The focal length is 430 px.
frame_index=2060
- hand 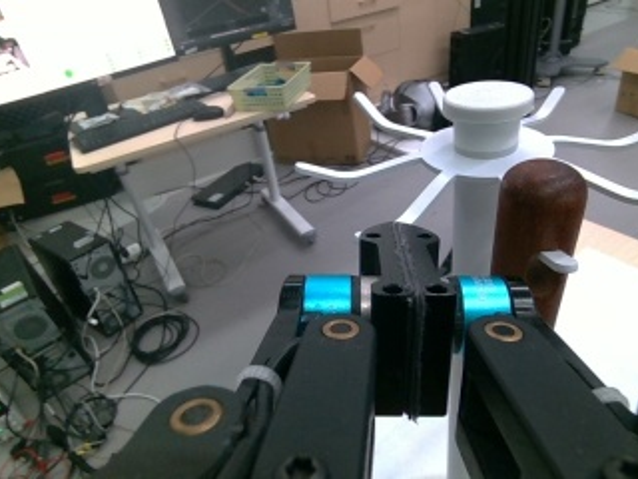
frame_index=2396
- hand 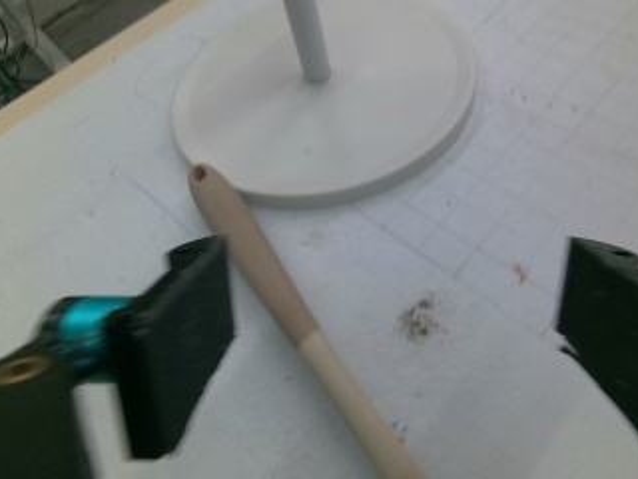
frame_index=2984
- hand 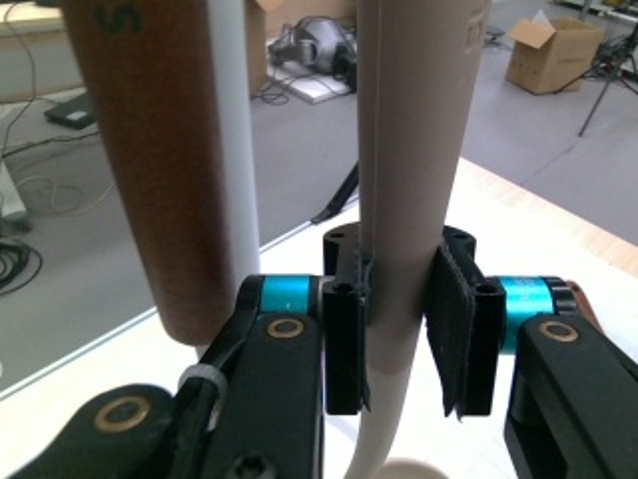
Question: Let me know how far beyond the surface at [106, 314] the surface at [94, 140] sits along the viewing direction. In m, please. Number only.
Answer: 0.66

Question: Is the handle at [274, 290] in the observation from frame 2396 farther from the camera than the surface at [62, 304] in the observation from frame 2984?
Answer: no

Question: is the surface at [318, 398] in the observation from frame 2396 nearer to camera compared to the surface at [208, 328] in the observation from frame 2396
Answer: no

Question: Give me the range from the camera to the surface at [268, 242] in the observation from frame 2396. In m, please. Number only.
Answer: 0.24

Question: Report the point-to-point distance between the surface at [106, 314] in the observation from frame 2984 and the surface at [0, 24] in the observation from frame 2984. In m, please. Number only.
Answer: 0.77

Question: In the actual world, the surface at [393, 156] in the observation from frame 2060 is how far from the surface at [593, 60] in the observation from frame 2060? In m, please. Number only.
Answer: 2.10

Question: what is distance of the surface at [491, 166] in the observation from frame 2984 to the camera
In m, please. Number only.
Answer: 1.94

